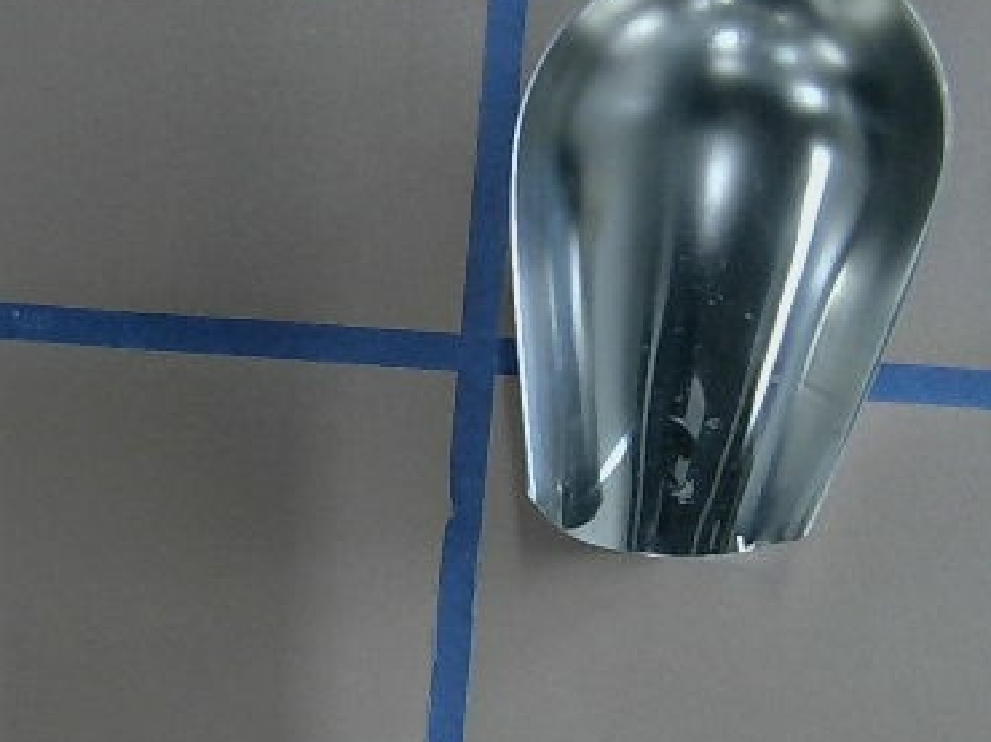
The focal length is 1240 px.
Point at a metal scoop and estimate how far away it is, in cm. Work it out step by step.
Pixel: (727, 239)
Opposite edges: (510, 195), (936, 195)
Span in the image = 936 − 510 = 426 px
Physical span ≈ 9.6 cm
Depth = focal length × physical span / span in the image = 1240 × 9.6 / 426 = 27.9 cm
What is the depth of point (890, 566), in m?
0.324
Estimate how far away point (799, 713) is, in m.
0.328
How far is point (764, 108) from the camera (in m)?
0.286
